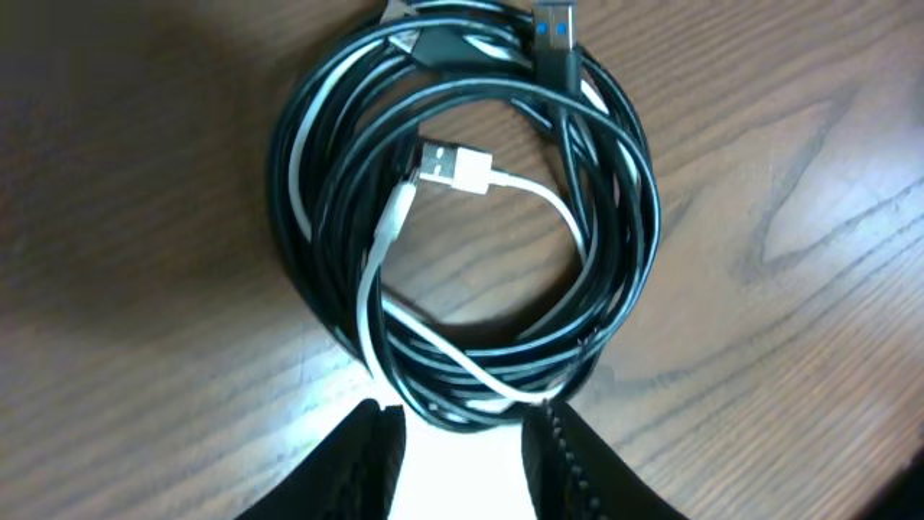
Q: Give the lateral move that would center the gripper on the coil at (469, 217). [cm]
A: For the coil at (469, 217): 0.2 centimeters to the right.
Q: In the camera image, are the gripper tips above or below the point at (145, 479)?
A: In the camera image, the gripper tips are above the point at (145, 479).
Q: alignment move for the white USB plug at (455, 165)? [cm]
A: 0.3 centimeters to the left and 3.0 centimeters up in the end effector's frame.
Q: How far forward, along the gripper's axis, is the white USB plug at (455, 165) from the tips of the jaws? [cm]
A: Close to 9.1 centimeters.
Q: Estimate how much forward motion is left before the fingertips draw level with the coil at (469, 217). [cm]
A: Approx. 9.1 centimeters.
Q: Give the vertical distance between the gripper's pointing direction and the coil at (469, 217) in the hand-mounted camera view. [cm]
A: Looks like 1.1 centimeters up.
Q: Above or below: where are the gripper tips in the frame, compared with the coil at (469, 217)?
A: The gripper tips appear below the coil at (469, 217) in the frame.
